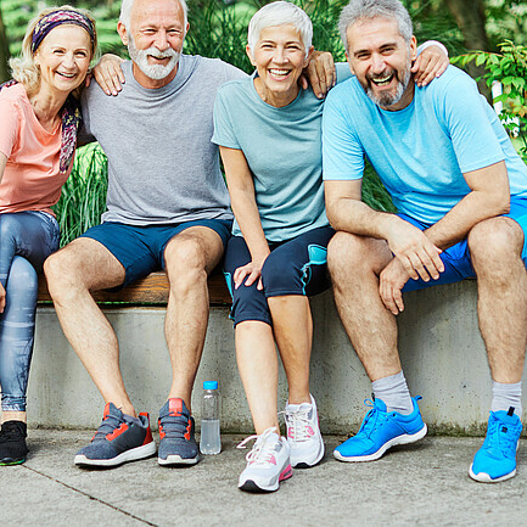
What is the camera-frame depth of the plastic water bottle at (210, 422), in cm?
297.5
